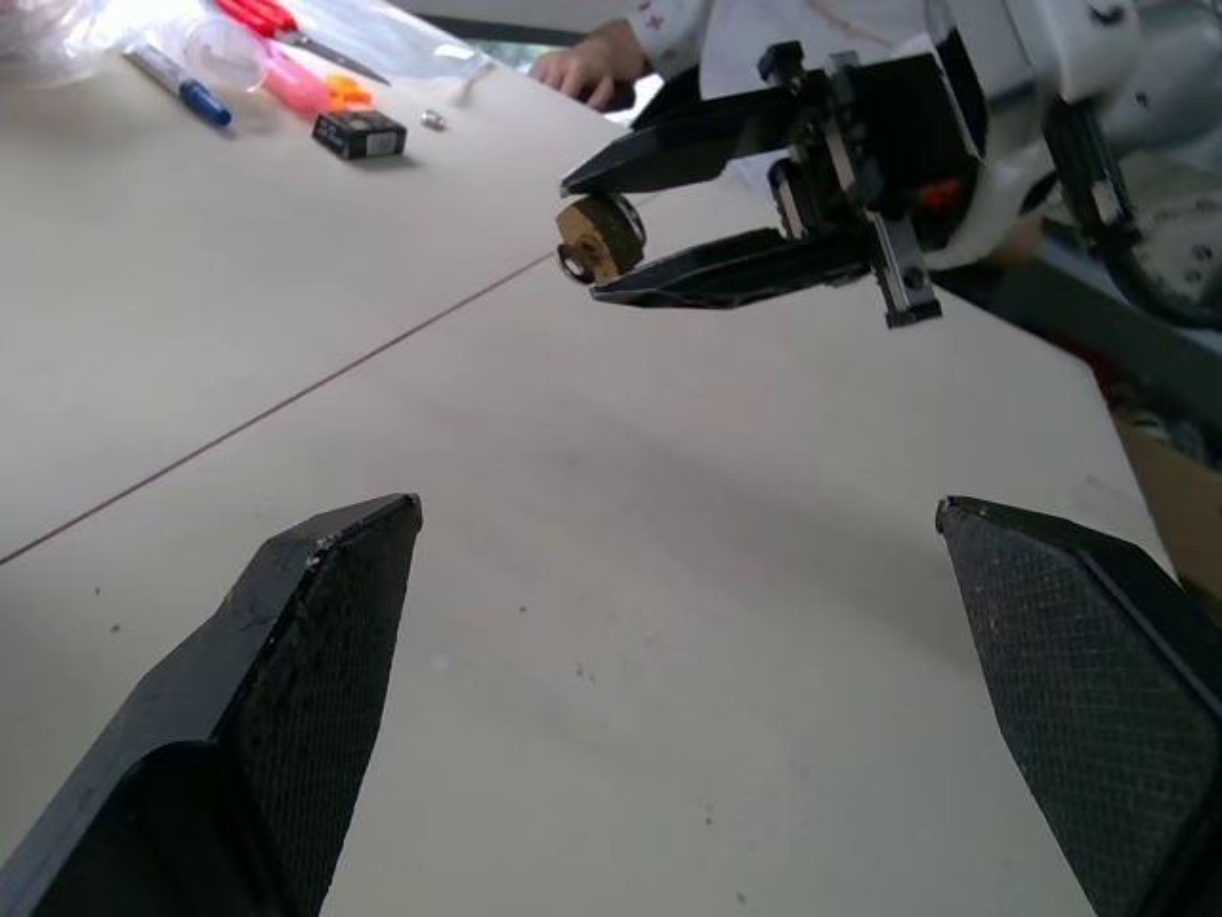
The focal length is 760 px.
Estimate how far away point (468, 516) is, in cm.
25.9
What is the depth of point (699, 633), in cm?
25.6
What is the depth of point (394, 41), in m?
0.63
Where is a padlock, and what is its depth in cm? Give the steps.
Pixel: (598, 232)
Opposite edges: (561, 241), (647, 236)
Size in the image = √((647 - 561)² + (241 - 236)²) = 86 px
Physical size ≈ 2.6 cm
Depth = focal length · physical size / size in the image = 760 · 2.6 / 86 = 23.0 cm
